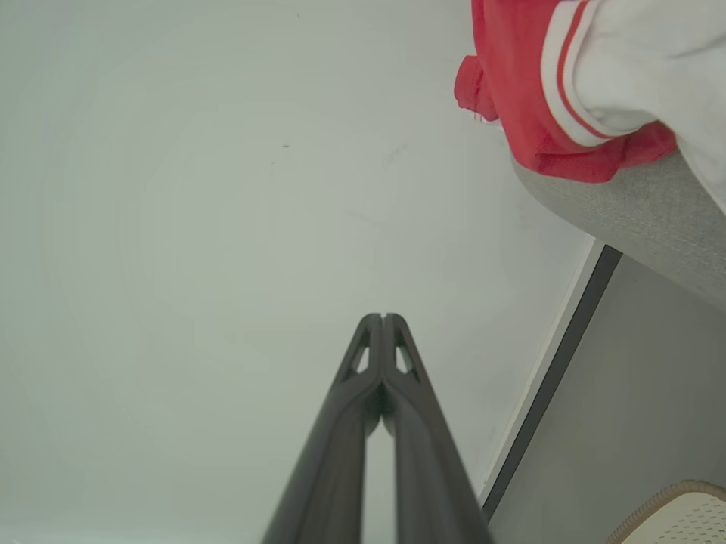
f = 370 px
depth at the spot at (725,174) - 4.7 inches
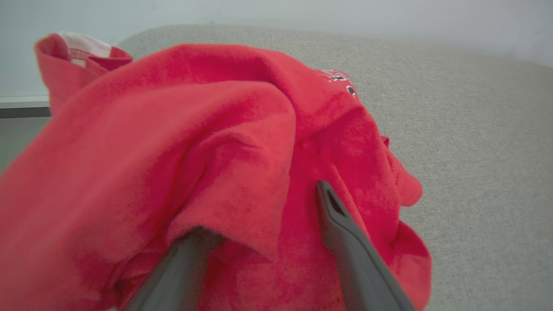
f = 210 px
depth at the spot at (436,41) - 14.6 inches
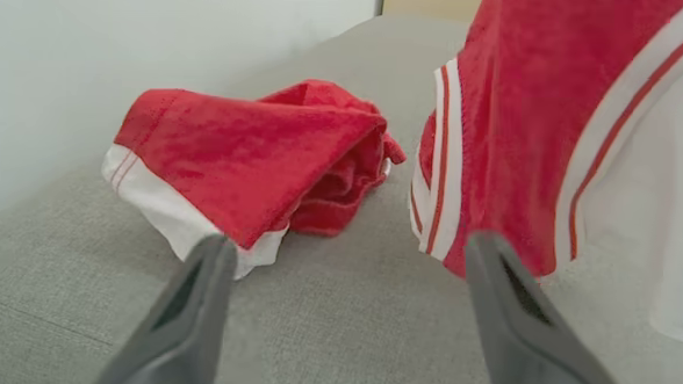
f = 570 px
depth at the spot at (336,295) - 14.0 inches
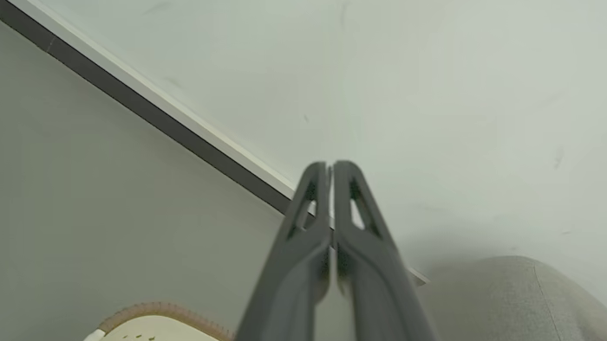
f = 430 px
depth at the spot at (538,112) - 24.8 inches
